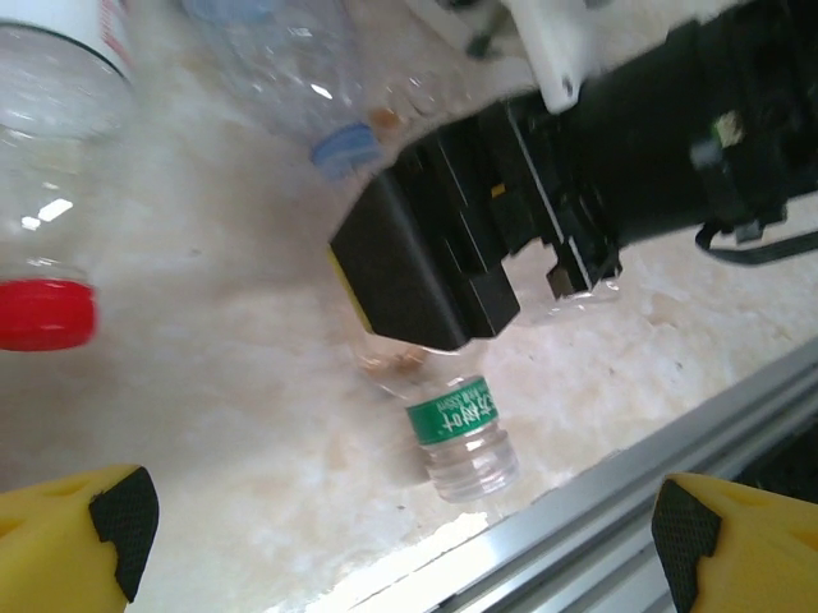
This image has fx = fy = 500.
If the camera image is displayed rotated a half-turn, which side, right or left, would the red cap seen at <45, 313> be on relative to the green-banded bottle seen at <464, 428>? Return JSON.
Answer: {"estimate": "right"}
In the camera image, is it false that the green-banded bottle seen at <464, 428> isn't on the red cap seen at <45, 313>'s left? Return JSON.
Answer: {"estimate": "no"}
